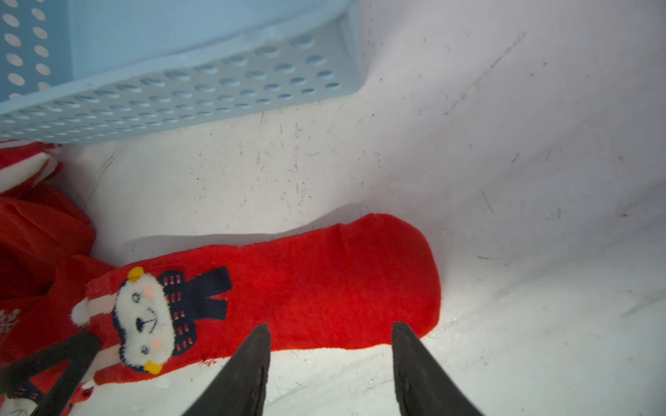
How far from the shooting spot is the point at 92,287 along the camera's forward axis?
18.0 cm

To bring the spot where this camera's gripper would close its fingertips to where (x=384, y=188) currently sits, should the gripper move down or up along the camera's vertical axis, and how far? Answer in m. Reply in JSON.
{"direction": "up", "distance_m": 0.060}

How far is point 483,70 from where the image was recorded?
13.3cm

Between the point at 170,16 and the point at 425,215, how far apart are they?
24.0 centimetres

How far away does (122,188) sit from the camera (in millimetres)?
213

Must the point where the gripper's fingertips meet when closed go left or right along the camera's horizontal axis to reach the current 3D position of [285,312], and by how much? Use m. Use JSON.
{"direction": "left", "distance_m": 0.030}

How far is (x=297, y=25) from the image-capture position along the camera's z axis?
76mm

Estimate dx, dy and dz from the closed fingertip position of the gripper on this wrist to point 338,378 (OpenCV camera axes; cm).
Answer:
(0.6, 6.3, 6.7)

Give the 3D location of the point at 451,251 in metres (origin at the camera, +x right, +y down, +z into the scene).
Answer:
(0.074, 0.027, 0.141)

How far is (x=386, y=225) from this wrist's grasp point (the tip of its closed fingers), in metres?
0.07

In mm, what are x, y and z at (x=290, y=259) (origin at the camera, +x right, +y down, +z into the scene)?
(-26, 36, 160)

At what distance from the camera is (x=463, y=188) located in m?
0.14

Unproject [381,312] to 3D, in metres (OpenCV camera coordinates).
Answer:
(0.032, 0.062, 0.143)

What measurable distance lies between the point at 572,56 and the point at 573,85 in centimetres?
1.4

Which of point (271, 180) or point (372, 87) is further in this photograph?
point (271, 180)

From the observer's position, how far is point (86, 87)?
0.10 metres

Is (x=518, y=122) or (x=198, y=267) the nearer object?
(x=518, y=122)

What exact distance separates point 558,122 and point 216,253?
8.91 inches

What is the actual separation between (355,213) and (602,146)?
13.3 centimetres

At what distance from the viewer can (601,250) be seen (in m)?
0.12

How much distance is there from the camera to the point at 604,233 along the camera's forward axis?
12.1 cm

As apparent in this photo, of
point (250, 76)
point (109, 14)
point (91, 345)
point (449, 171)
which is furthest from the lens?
point (109, 14)

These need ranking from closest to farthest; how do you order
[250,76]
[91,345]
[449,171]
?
[250,76]
[449,171]
[91,345]

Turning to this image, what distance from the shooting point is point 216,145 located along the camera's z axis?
0.18m

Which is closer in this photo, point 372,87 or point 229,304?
point 372,87

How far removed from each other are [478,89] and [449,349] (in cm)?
14.5

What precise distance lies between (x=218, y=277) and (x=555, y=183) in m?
0.22
